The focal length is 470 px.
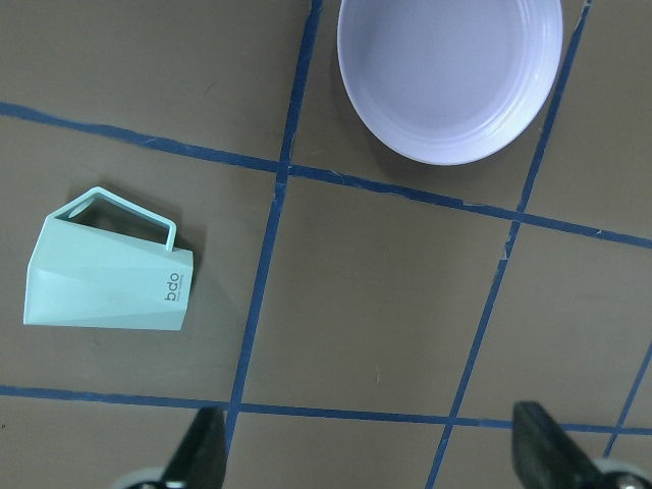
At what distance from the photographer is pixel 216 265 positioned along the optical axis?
420 millimetres

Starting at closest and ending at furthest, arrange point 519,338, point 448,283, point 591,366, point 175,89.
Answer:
point 175,89, point 448,283, point 519,338, point 591,366

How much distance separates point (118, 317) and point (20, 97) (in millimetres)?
179

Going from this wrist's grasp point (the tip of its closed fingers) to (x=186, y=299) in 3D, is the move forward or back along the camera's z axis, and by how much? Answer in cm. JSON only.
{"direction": "forward", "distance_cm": 20.0}

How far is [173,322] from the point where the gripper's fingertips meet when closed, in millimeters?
246

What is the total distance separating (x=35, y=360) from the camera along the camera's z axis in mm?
406

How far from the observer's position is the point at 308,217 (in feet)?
1.398

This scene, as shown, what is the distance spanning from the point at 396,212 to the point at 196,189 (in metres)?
0.182

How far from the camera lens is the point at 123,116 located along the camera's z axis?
36.9cm

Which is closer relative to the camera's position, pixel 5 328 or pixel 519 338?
pixel 5 328

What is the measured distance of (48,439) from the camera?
428mm

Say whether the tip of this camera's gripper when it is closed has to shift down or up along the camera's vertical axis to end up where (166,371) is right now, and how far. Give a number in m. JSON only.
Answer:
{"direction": "down", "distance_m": 0.058}

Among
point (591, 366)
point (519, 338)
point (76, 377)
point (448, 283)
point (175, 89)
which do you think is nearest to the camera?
point (175, 89)

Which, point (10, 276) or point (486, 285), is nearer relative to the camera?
point (10, 276)

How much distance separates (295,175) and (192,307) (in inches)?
5.92

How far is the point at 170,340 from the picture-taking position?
0.430 m

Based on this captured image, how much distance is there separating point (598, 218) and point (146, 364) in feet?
1.564

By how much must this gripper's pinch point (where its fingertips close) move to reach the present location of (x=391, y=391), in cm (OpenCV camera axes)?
(5.4, 9.6, 34.0)

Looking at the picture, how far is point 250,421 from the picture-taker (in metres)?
0.471

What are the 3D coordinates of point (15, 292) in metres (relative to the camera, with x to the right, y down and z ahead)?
(-0.257, 0.038, 0.387)

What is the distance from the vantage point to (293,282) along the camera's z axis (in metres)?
0.441

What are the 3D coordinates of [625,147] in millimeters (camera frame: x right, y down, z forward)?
(303, -102, 481)

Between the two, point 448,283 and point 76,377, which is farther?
point 448,283

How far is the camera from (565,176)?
1.559 feet

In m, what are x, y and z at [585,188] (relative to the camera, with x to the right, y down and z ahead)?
(0.263, -0.059, 0.485)

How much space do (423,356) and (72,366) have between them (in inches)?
13.19

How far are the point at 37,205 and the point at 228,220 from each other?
149mm
